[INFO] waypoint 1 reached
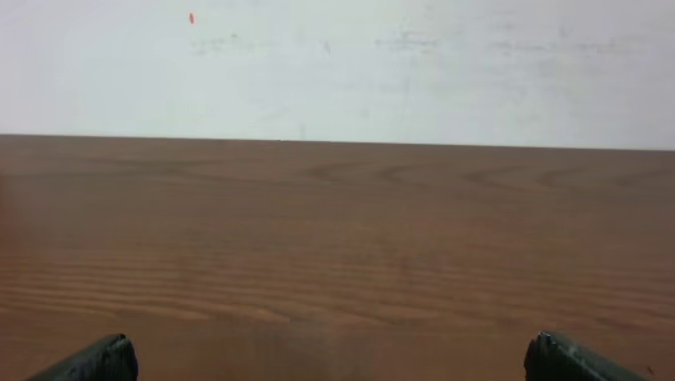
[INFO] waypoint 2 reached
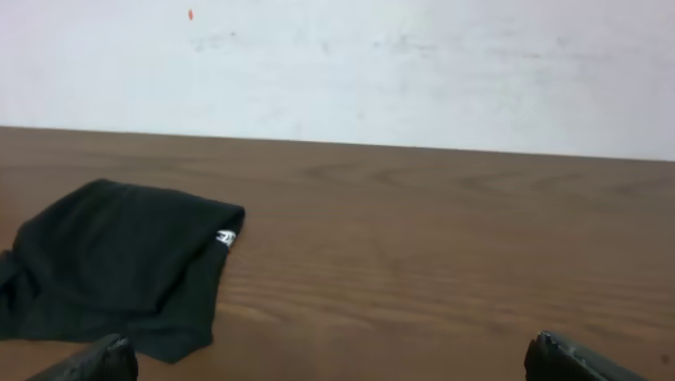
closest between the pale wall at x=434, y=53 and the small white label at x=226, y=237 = The small white label
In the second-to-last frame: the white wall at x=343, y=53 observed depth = 538 millimeters
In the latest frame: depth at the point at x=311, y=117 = 595 millimeters
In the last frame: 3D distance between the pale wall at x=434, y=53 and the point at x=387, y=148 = 142 millimeters
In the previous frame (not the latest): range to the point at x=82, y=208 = 441 millimeters
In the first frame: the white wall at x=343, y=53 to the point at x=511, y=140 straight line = 266 millimeters
